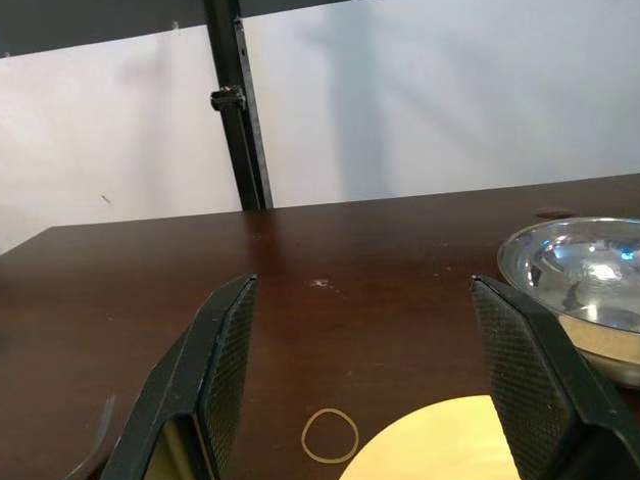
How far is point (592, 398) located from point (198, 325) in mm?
70

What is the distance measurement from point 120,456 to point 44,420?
327 millimetres

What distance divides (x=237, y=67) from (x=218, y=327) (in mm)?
681

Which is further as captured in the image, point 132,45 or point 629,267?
point 132,45

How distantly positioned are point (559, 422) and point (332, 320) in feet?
1.03

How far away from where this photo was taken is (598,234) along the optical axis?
0.33 meters

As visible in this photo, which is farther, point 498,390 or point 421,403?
point 421,403

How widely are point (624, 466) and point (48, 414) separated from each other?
0.38 m

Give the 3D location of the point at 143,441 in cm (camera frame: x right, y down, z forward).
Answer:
(-2.6, 3.0, 6.2)

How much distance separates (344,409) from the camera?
281mm

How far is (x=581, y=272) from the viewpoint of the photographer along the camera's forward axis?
317 mm

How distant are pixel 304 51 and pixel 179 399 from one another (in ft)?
2.47

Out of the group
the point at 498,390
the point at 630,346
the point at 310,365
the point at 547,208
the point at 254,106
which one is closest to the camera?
the point at 498,390

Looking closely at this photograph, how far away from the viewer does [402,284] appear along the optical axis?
416mm

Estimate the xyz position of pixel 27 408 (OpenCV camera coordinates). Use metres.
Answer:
(-0.232, 0.133, 0.329)

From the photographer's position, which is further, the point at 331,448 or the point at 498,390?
the point at 331,448

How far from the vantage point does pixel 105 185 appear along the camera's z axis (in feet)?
2.90

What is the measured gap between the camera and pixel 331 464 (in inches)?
9.63

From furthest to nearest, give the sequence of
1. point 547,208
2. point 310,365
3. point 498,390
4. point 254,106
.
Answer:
point 254,106 > point 547,208 > point 310,365 > point 498,390

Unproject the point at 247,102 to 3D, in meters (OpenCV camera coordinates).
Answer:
(-0.125, -0.237, 0.710)

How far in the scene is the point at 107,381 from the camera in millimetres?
344

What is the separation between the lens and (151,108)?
2.618 ft

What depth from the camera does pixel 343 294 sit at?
1.359ft
